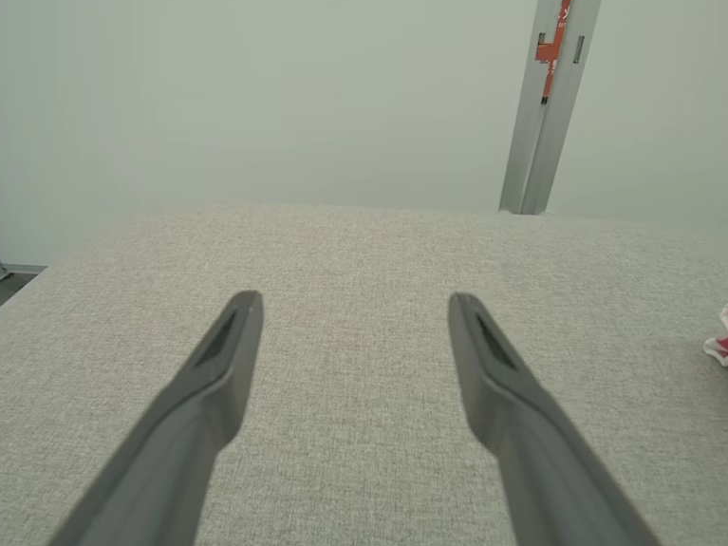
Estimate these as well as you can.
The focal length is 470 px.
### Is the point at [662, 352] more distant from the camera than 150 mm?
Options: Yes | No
Yes

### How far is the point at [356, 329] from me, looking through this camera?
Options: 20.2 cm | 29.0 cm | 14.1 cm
29.0 cm

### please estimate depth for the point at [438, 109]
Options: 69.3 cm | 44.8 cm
69.3 cm

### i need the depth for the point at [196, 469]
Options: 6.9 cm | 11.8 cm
6.9 cm

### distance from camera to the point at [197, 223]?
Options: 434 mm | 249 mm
434 mm

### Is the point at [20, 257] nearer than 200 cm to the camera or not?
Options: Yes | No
Yes

